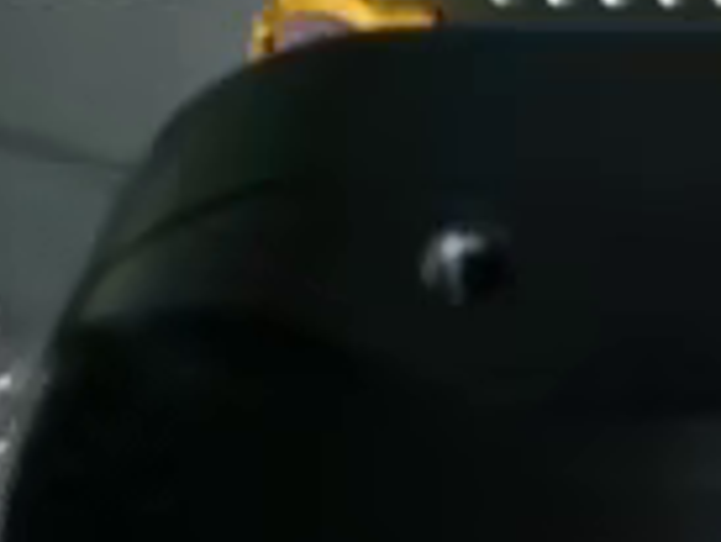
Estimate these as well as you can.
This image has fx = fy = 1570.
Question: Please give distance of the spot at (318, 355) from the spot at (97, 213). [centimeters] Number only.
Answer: 34.9

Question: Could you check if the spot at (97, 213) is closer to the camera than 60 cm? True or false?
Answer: true

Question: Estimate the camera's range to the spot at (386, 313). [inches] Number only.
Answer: 3.0

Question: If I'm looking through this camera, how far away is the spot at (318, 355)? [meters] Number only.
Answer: 0.076

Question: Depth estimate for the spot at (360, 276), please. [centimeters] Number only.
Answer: 7.9

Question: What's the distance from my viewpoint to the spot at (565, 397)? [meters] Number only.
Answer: 0.071

